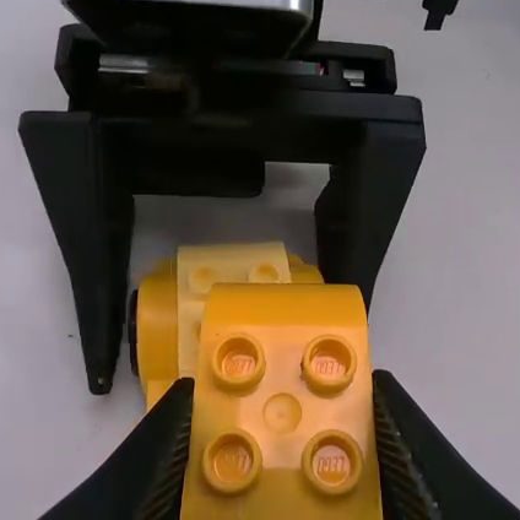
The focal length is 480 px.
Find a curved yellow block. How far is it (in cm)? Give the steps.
Pixel: (282, 413)
Opposite edges: (194, 402), (372, 402)
Span in the image = 372 - 194 = 178 px
Real span ≈ 3.0 cm
Distance = focal length · real span / span in the image = 480 · 3.0 / 178 = 8.1 cm
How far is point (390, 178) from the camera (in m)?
0.14
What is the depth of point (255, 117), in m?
0.14
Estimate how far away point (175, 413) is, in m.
0.08
